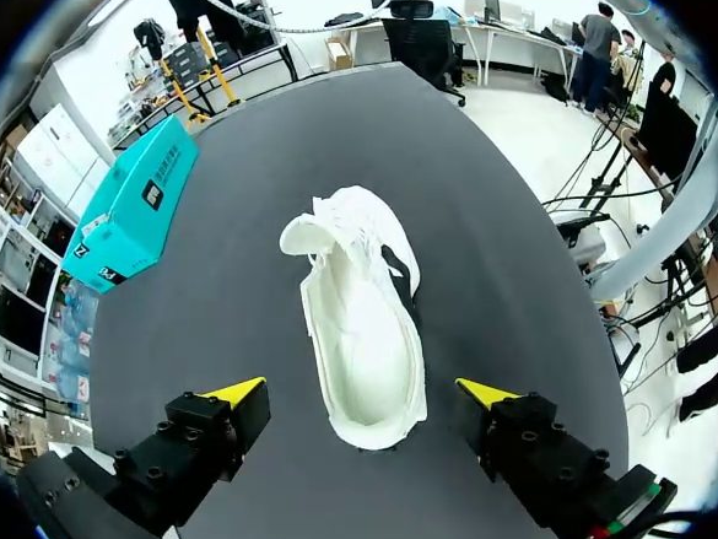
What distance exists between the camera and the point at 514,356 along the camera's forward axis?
0.773ft

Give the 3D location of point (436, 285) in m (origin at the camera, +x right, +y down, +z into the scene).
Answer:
(0.090, 0.018, 0.292)

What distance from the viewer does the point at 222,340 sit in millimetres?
303

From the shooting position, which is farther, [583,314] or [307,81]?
[307,81]

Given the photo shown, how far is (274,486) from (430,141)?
575 mm

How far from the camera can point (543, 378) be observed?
0.708 feet

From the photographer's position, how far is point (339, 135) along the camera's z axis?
0.476 m

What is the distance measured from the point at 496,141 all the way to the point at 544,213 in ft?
5.487

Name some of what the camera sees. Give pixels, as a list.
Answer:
- teal shoebox (133, 205)
- shoe (357, 316)

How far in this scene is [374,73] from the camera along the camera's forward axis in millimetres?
656

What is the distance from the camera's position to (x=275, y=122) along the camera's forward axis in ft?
1.880

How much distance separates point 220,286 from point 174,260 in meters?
0.154

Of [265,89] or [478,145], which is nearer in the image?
[478,145]

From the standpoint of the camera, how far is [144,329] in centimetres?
33.7

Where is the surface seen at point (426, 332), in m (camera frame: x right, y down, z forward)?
(0.073, 0.067, 0.268)

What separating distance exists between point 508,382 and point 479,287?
0.377 ft

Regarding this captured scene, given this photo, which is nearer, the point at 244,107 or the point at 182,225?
the point at 182,225

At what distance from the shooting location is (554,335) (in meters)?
0.235
